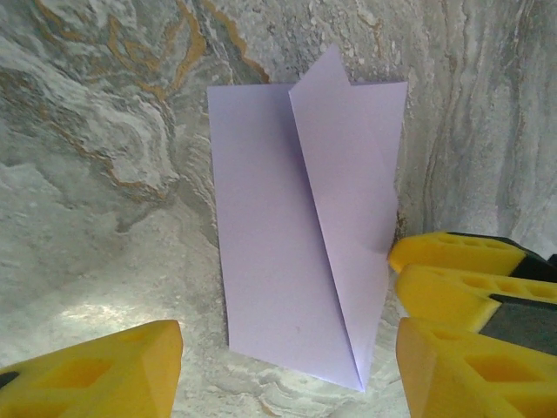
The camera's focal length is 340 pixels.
Is the gripper pointing at the paper @ (x=296, y=252) tightly enough, meaning within 0.87 inches?
Answer:
Yep
I need the approach-axis distance from the fingertips to the paper @ (x=296, y=252). Answer in a sentence.
Answer:
The axial distance from the jaws to the paper @ (x=296, y=252) is 2.3 inches.
